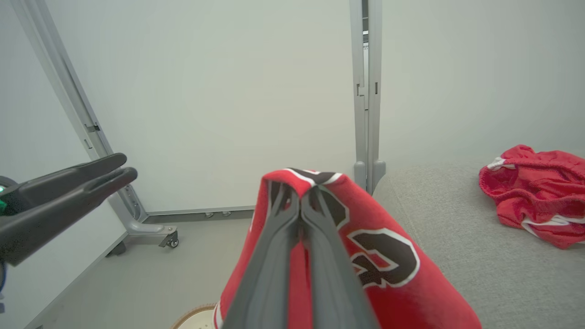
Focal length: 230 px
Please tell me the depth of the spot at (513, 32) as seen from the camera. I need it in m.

~0.58 metres

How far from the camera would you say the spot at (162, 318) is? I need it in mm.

~627 millimetres

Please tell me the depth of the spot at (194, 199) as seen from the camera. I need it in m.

~0.95 metres

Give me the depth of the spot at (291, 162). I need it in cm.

~83 centimetres

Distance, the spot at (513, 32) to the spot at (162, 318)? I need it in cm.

~127 centimetres

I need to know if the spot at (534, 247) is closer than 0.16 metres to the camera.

no

